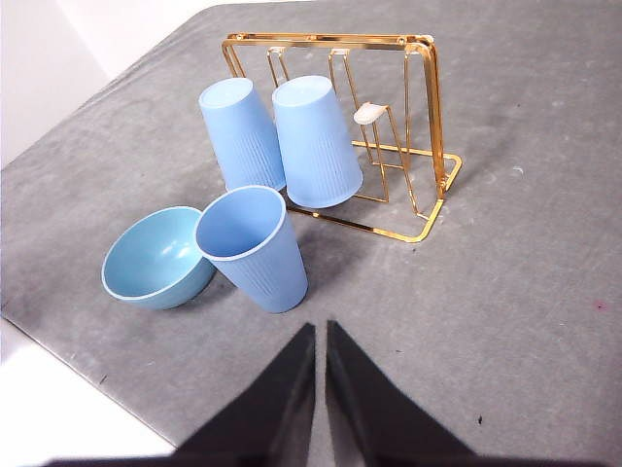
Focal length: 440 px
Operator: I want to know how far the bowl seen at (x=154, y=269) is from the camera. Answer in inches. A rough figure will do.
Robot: 19 in
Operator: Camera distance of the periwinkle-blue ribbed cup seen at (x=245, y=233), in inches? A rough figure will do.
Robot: 16 in
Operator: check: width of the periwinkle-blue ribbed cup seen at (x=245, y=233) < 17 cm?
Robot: Yes
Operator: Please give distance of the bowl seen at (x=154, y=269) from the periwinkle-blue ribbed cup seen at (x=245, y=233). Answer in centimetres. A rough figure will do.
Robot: 15 cm
